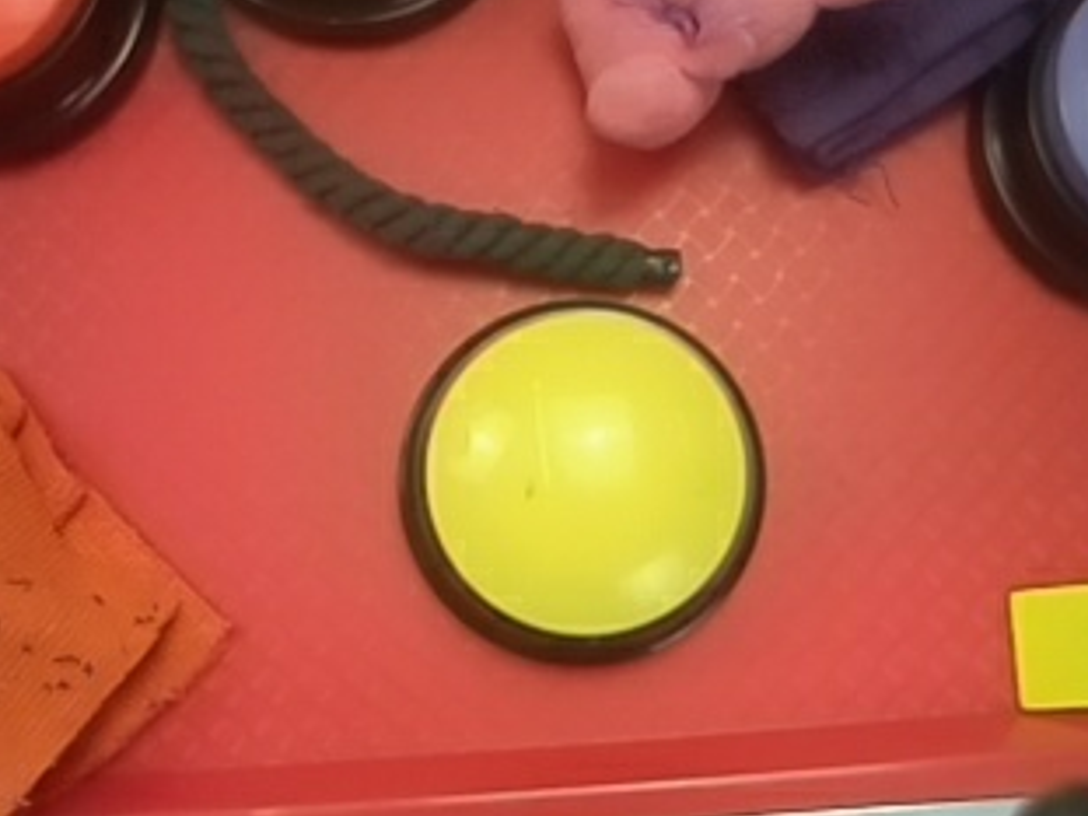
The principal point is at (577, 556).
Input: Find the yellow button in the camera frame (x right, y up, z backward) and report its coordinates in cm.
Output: (0.1, 1.7, -25.3)
